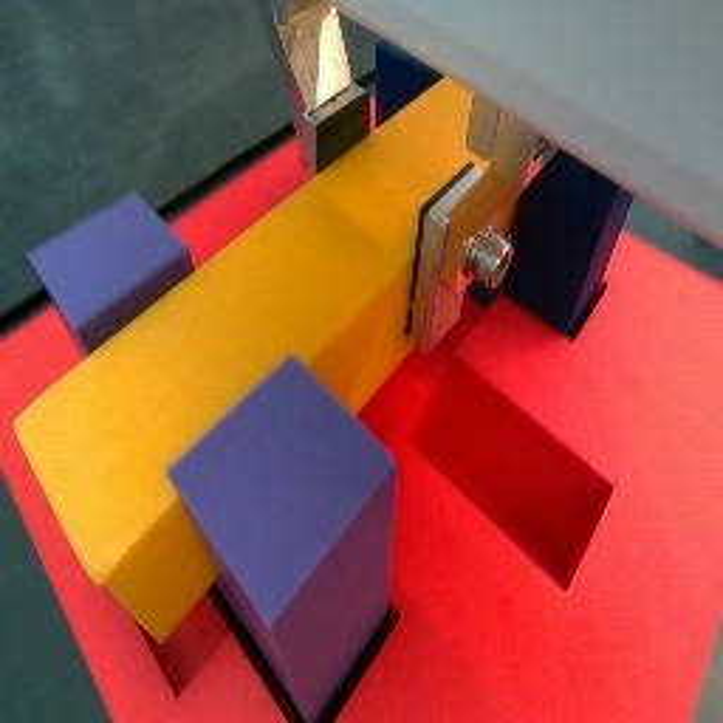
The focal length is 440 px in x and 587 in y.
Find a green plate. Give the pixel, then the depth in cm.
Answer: I don't see any green plate in this image.
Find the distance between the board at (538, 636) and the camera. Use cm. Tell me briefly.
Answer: Roughly 11.6 centimeters.
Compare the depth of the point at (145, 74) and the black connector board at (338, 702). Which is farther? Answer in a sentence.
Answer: This photo doesn't show any black connector board.
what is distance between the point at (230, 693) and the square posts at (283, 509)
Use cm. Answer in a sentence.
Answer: It comes to 5.9 centimeters.
